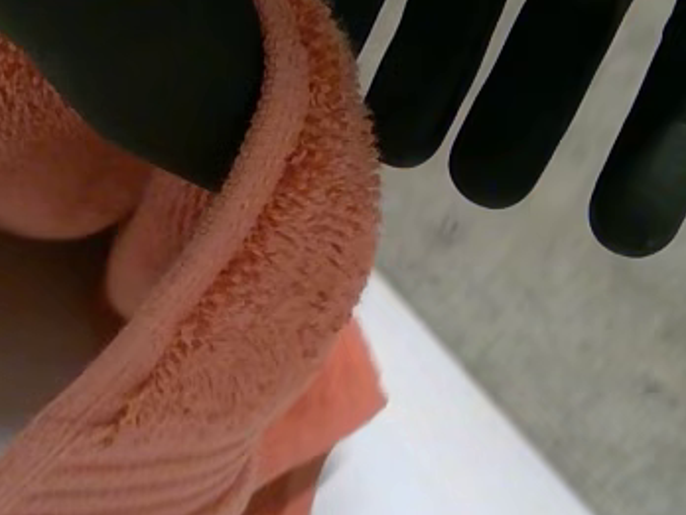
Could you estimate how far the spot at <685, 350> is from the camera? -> 584 millimetres.
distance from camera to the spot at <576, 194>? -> 600 millimetres.
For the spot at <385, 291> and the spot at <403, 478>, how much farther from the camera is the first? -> 192 millimetres.
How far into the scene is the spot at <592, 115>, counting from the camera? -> 589 millimetres.
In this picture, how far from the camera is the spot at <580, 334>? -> 614 millimetres.
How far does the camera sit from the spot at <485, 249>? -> 635 millimetres.
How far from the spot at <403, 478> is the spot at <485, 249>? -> 231 millimetres.
